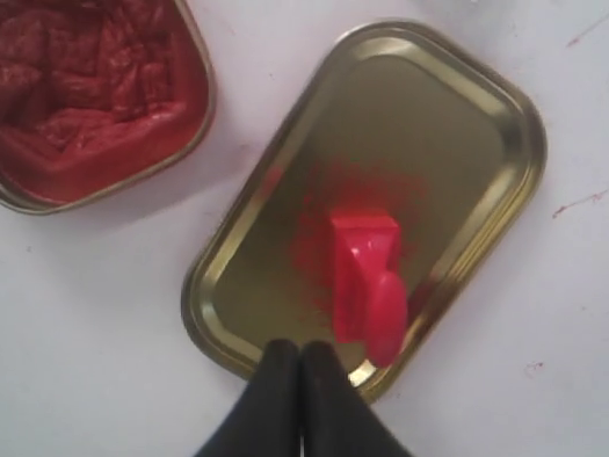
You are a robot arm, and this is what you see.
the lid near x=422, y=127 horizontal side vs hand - Right
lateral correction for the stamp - Right
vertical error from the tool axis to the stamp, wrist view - Up 1.1 centimeters
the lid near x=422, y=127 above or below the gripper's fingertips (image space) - Above
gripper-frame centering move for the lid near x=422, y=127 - Right 4.4 centimeters, up 4.5 centimeters
